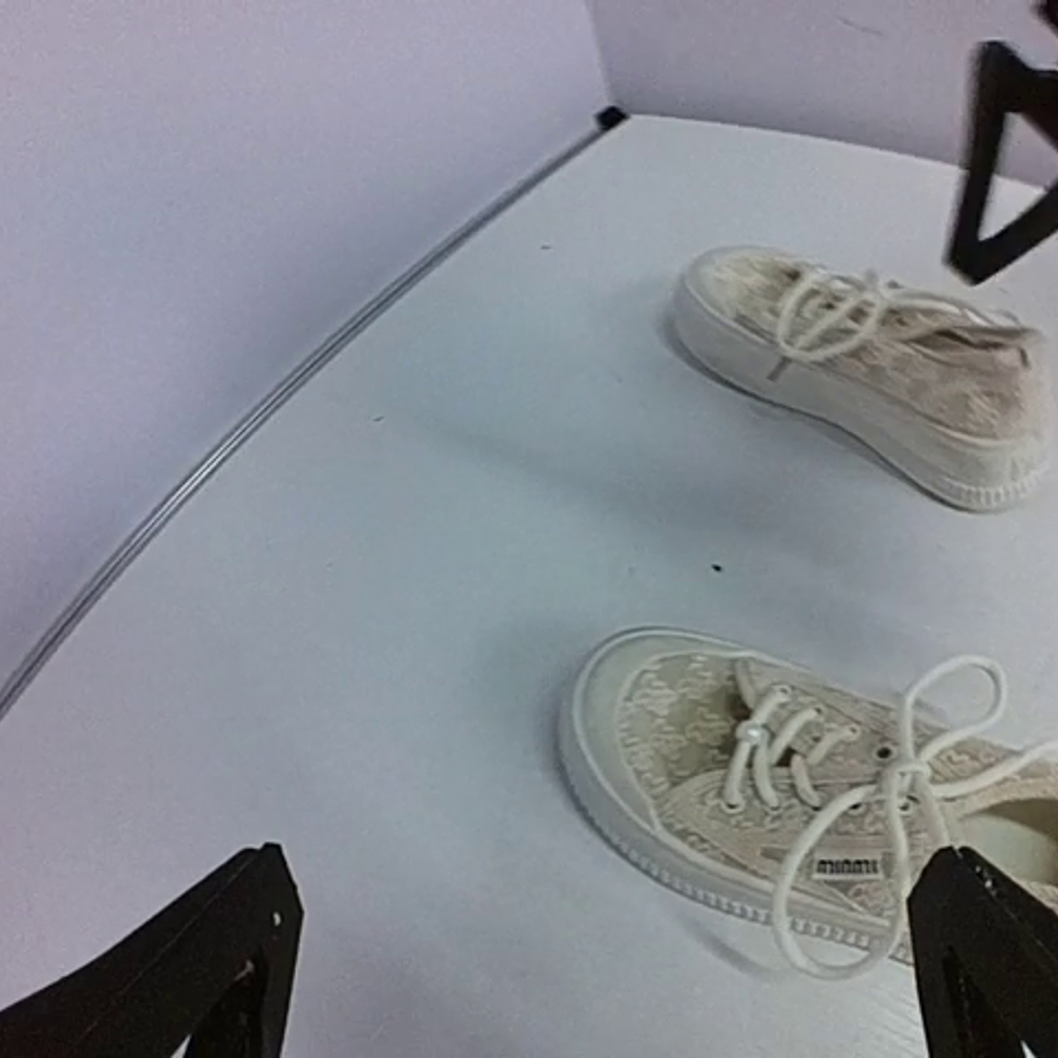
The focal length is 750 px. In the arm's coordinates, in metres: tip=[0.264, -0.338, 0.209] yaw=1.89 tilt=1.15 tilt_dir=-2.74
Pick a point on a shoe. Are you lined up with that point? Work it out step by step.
Shoe: at (787, 799)
Where the gripper would land if it went straight down: (716, 986)
Error right in the image ≈ 0.032 m
Error up in the image ≈ 0.062 m
Image right, in the arm's axes = (cos(yaw), sin(yaw)) = (cos(1.89), sin(1.89)) = (-0.314, 0.949)
Image up, in the arm's axes = (-sin(yaw), cos(yaw)) = (-0.949, -0.314)
Move = error right · image right + error up · image up = 0.032 · (-0.314, 0.949) + 0.062 · (-0.949, -0.314) = (-0.069, 0.011) m
Goal = tip + move = (0.264, -0.338) + (-0.069, 0.011) = (0.195, -0.327) m
Length of the move = √((-0.069)² + 0.011²) = 0.070 m
Lined up (within 0.02 m)? 0.070 ≥ 0.02, so no
